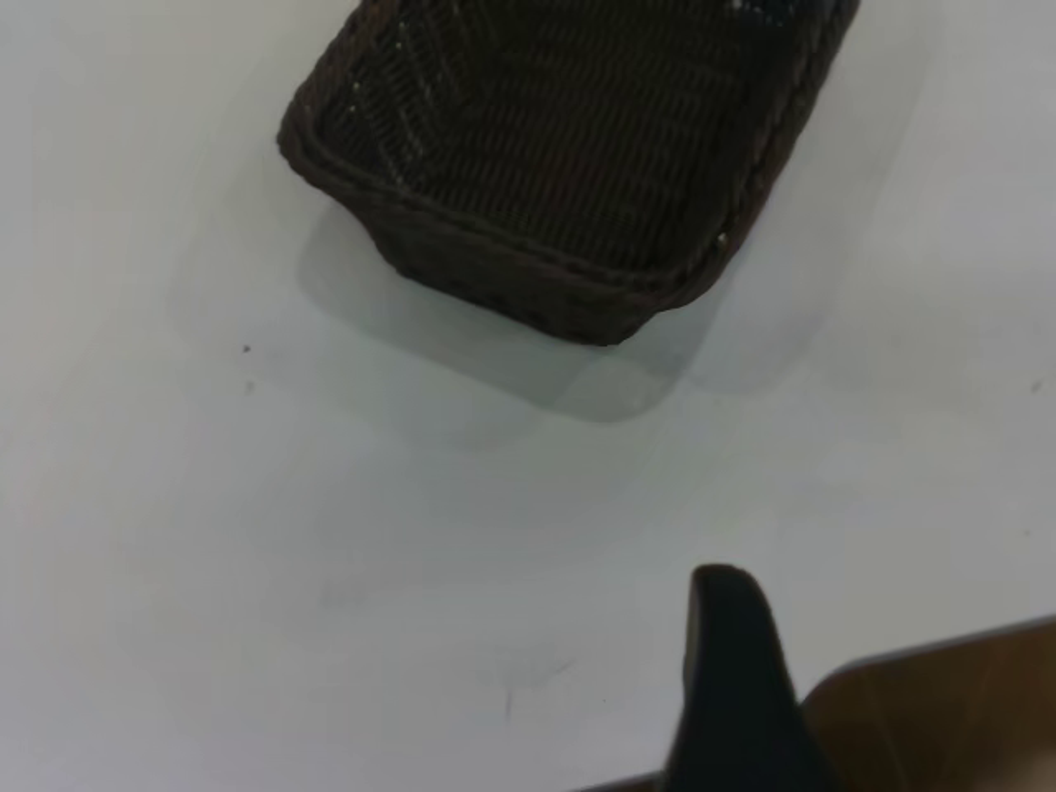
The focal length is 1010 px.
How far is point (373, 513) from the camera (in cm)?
44.6
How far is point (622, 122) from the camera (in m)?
0.529
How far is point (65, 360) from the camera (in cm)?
48.6
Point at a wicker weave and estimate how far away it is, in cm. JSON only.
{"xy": [563, 164], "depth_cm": 51.8}
